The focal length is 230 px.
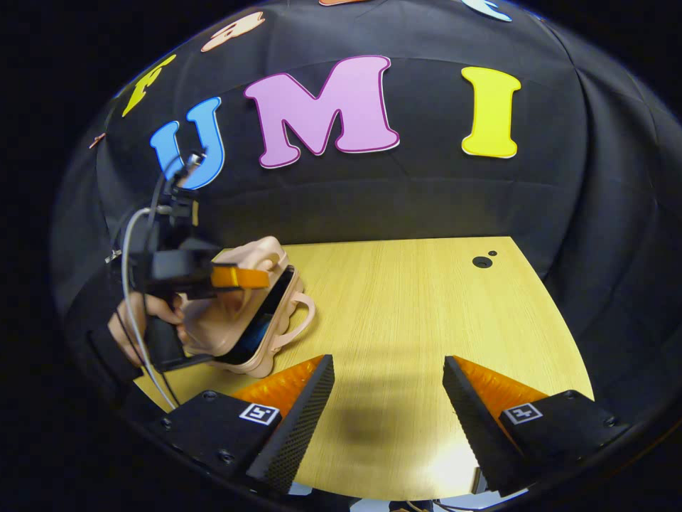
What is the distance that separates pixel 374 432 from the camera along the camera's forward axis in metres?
0.249

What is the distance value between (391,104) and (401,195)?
0.905ft

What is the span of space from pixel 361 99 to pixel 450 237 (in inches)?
20.26

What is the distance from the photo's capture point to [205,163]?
0.551 meters

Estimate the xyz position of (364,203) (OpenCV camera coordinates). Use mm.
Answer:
(60, -164, 609)

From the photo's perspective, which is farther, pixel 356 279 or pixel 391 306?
pixel 356 279

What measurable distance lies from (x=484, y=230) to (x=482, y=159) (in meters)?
0.259

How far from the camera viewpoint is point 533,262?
609 mm

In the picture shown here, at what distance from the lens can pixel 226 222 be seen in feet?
2.398

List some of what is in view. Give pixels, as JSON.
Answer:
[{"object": "pink suitcase", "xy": [240, 313]}]

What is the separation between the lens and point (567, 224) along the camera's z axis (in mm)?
470

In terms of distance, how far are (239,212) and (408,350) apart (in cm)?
66.4

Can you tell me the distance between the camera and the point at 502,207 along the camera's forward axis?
52.5 centimetres

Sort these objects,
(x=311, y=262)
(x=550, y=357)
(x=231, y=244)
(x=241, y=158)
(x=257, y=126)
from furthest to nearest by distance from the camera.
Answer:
(x=231, y=244), (x=311, y=262), (x=241, y=158), (x=257, y=126), (x=550, y=357)

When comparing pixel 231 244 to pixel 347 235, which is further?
pixel 231 244

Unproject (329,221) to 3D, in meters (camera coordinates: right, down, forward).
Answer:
(-0.037, -0.116, 0.678)

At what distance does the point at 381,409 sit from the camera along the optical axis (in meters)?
0.284

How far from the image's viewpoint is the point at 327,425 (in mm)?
275
